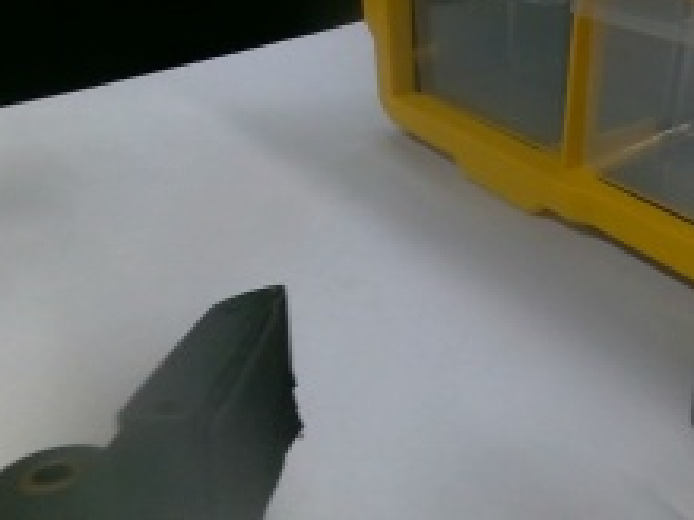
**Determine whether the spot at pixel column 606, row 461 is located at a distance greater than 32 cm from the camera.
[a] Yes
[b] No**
[b]

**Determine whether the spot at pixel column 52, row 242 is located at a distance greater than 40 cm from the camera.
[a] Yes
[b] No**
[b]

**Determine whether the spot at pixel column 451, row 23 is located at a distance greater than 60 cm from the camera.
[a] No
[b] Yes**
[a]

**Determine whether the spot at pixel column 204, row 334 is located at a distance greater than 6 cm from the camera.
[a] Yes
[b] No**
[a]

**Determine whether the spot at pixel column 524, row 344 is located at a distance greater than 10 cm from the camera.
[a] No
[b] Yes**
[b]

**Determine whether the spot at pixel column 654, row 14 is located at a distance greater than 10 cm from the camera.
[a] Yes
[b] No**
[a]

